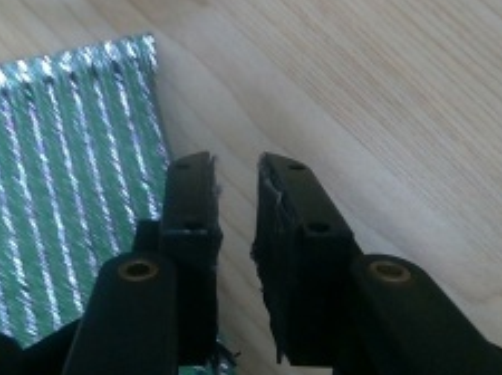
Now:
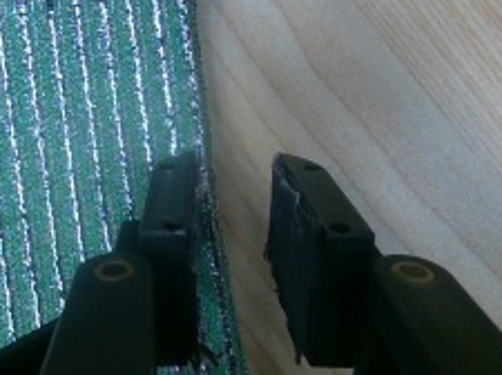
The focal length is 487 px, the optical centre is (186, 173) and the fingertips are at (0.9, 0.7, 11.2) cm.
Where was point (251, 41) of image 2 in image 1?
[202, 110]
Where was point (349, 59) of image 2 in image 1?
[285, 115]
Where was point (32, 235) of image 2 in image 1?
[33, 305]
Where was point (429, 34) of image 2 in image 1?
[344, 88]
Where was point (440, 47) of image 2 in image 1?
[355, 97]
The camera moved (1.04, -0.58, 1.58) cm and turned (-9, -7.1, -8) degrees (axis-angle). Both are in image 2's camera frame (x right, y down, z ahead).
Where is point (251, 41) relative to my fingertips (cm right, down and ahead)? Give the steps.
Match in image 1: (202, 110)
Lens distortion: small
Corrected for the turn = (202, 110) rotated by (9, 7.1, 8) degrees = (279, 36)
Parallax in x = 279 - 251 = 28 px
Pixels from centre = 279 - 186 = 93 px
Depth = (focal length * move right - pixels from centre * move ahead) / parallax = (487 * 1.04 - 93 * 1.58) / 28 = (506.48 - 146.94) / 28 = 359.54 / 28 = 12.8 cm
Right of the camera = (x - centre x) * depth / focal length = (251 - 186) * 12.8 / 487 = 1.7 cm
Down from the camera = (y - centre y) * depth / focal length = (41 - 173) * 12.8 / 487 = -3.5 cm
From the fingertips = (right, down, depth) - fingertips = (1.7, -3.5, 12.8) - (0.9, 0.7, 11.2) = (0.8, -4.2, 1.6) cm
Between the fingers? no
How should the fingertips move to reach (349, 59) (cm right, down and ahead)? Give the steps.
Match in image 1: (285, 115)
Lens distortion: small
Corrected for the turn = (285, 115) rotated by (9, 7.1, 8) degrees = (367, 52)
Parallax in x = 367 - 349 = 18 px
Pixels from centre = 367 - 186 = 181 px
Depth = (focal length * move right - pixels from centre * move ahead) / parallax = (487 * 1.04 - 181 * 1.58) / 18 = (506.48 - 285.98) / 18 = 220.5 / 18 = 12.2 cm
Right of the camera = (x - centre x) * depth / focal length = (349 - 186) * 12.2 / 487 = 4.1 cm
Down from the camera = (y - centre y) * depth / focal length = (59 - 173) * 12.2 / 487 = -2.9 cm
From the fingertips = (right, down, depth) - fingertips = (4.1, -2.9, 12.2) - (0.9, 0.7, 11.2) = (3.2, -3.6, 1.0) cm
Between the fingers? no
